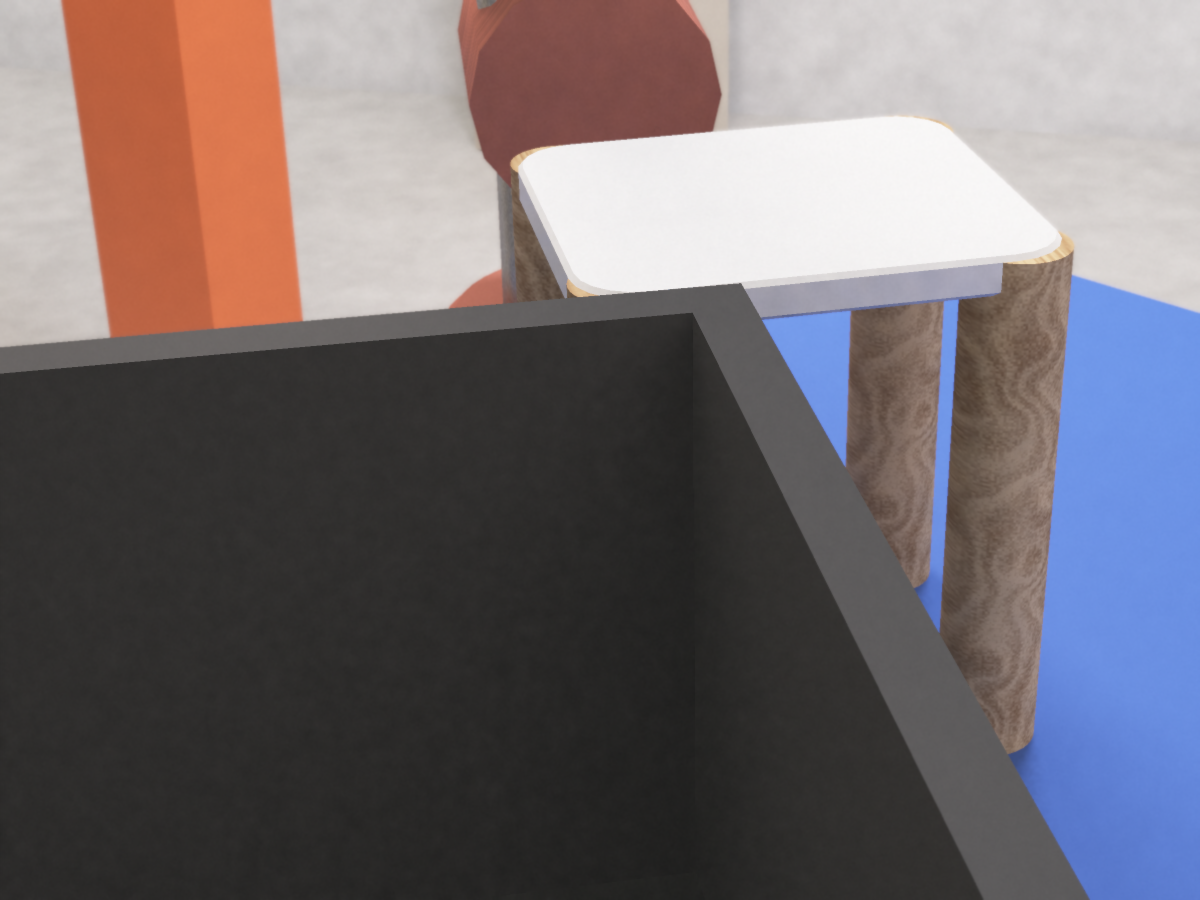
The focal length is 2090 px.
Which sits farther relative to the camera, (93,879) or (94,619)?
(93,879)

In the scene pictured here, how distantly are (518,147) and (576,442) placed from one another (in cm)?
17.1

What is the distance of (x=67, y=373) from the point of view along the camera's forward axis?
1.101ft

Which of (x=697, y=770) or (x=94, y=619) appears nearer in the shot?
(x=94, y=619)

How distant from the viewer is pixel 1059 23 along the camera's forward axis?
3.031 metres

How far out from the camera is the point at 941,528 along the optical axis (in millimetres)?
523

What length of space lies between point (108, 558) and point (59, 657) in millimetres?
21

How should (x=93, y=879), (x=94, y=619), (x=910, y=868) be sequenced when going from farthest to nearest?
(x=93, y=879)
(x=94, y=619)
(x=910, y=868)

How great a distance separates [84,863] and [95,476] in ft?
0.259

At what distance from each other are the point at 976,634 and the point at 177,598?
164 mm

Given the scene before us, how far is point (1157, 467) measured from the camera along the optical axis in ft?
1.800

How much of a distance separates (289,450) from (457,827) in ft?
0.278

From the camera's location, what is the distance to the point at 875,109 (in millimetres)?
3163

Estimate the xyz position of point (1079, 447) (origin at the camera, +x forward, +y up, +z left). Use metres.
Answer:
(0.560, 0.001, -0.128)

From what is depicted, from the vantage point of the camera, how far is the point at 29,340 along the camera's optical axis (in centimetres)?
253.1

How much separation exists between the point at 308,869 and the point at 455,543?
7.3 centimetres

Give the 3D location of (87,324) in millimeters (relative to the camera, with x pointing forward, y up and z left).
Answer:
(2569, 154, 629)

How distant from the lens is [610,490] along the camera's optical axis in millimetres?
361

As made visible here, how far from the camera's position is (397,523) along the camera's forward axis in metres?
0.357

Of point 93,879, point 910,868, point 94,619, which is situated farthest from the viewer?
point 93,879

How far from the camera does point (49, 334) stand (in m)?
2.545

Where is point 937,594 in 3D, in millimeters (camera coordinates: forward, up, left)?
(495, -34, -80)

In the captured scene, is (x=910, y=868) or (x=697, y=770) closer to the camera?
(x=910, y=868)
